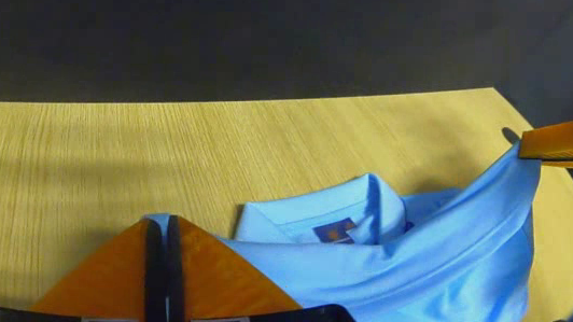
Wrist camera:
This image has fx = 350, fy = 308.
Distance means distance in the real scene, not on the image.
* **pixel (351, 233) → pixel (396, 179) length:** 0.109 m
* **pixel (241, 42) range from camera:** 0.261 m
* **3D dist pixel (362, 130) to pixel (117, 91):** 0.275 m
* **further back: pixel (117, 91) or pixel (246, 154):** pixel (246, 154)
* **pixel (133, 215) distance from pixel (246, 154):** 0.125 m
